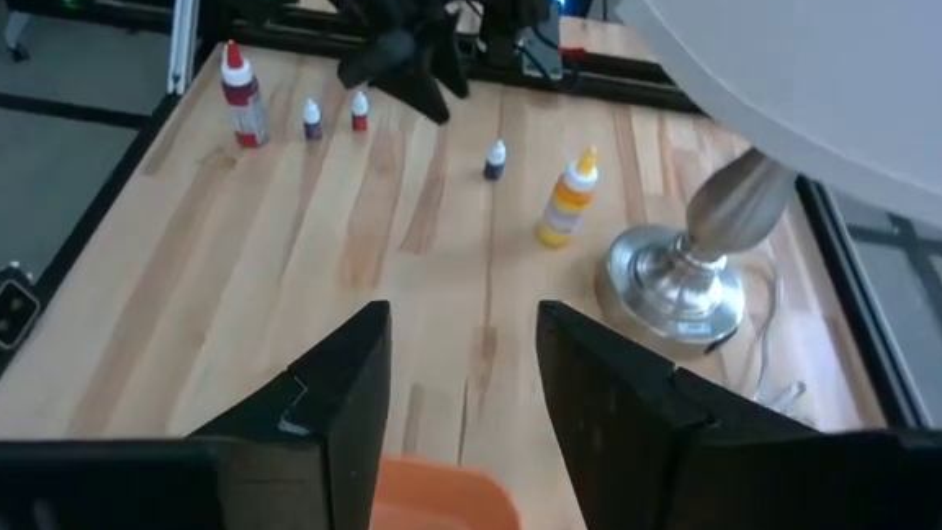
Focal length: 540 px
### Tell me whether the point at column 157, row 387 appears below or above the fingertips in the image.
Below.

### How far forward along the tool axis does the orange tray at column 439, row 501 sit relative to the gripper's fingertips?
18.0 cm.

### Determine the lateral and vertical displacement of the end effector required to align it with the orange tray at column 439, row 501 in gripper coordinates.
0.1 cm left; 23.8 cm down.

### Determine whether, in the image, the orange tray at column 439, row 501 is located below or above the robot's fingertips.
Below.

